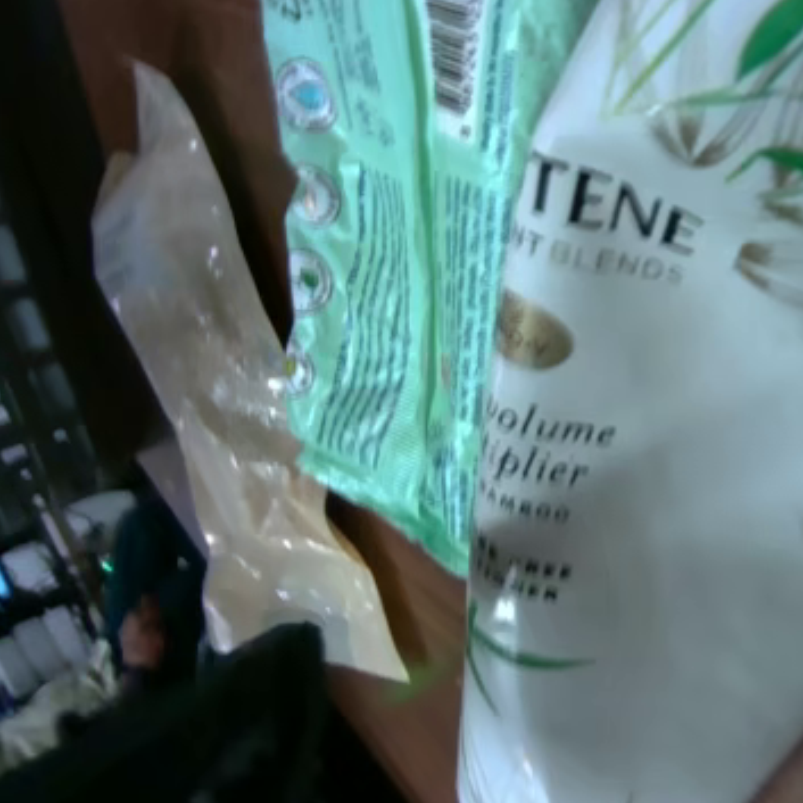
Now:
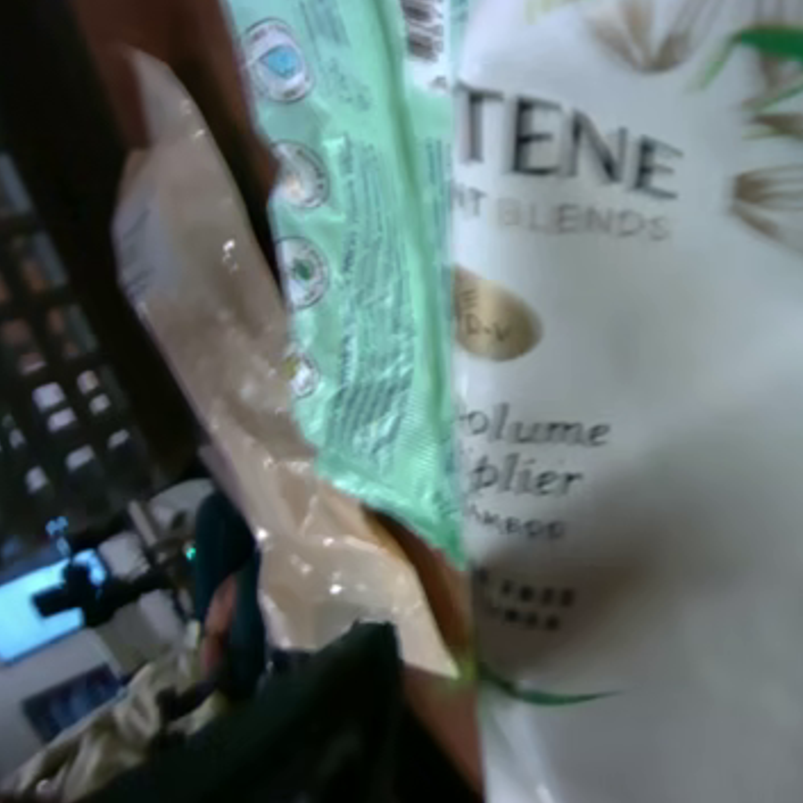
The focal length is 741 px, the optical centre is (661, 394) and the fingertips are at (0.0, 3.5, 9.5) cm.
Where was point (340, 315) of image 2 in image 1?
[340, 321]
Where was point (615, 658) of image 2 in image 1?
[599, 628]
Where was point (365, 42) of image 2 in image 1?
[395, 89]
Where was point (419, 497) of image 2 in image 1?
[402, 492]
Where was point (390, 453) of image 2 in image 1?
[377, 450]
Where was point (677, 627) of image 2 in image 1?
[654, 602]
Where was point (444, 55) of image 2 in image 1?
[472, 110]
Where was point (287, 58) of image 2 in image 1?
[314, 92]
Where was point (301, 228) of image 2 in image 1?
[311, 242]
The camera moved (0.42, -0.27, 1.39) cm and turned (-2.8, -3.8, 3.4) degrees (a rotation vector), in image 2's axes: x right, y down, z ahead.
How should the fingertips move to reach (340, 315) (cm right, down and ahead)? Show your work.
Same point in image 1: (340, 321)
Lens distortion: small
Corrected for the turn = (340, 321) rotated by (2.8, 3.8, -3.4) degrees = (391, 304)
Parallax in x = 391 − 340 = 51 px
Pixels from centre = 391 − 661 = -270 px
Depth = (focal length × move right − pixels from centre × move ahead) ÷ parallax = (741 × 0.42 − (-270) × 1.39) ÷ 51 = (311.22 − (-375.3)) ÷ 51 = 686.52 ÷ 51 = 13.5 cm
Right of the camera = (x − centre x) × depth ÷ focal length = (340 − 661) × 13.5 ÷ 741 = -5.8 cm
Down from the camera = (y − centre y) × depth ÷ focal length = (315 − 394) × 13.5 ÷ 741 = -1.4 cm
Offset = (right, down, depth) − fingertips = (-5.8, -1.4, 13.5) − (0.0, 3.5, 9.5) = (-5.8, -4.9, 4.0) cm
Between the fingers? no
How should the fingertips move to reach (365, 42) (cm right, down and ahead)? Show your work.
Same point in image 1: (395, 89)
Lens distortion: small
Corrected for the turn = (395, 89) rotated by (2.8, 3.8, -3.4) degrees = (426, 68)
Parallax in x = 426 − 365 = 61 px
Pixels from centre = 426 − 661 = -235 px
Depth = (focal length × move right − pixels from centre × move ahead) ÷ parallax = (741 × 0.42 − (-235) × 1.39) ÷ 61 = (311.22 − (-326.65)) ÷ 61 = 637.87 ÷ 61 = 10.5 cm
Right of the camera ≈ -4.3 cm
Down from the camera ≈ -5.1 cm
Offset = (right, down, depth) − fingertips = (-4.3, -5.1, 10.5) − (0.0, 3.5, 9.5) = (-4.3, -8.6, 1.0) cm
Between the fingers? no
